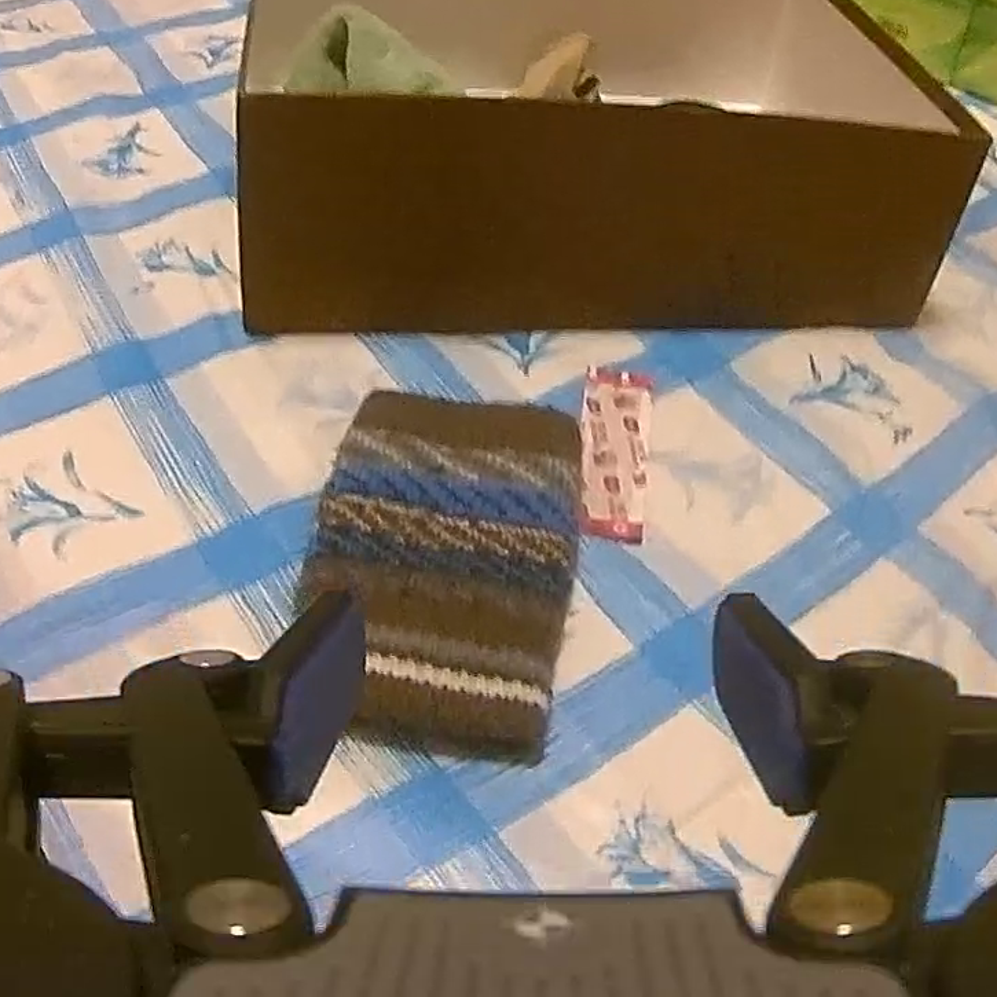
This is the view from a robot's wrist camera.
* **the open dark brown box located at (570, 223) → the green cloth located at (363, 51) length (m):** 0.18
* **the striped knitted pouch span across (m):** 0.09
* **the small red-and-white packet distance to camera (m):** 0.41
* **the blue-checked tablecloth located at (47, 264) distance to camera (m):** 0.46
* **spatial distance the small red-and-white packet located at (618, 457) to the blue-checked tablecloth (m):** 0.29
* **the green cloth-the open dark brown box closer to camera:** open dark brown box
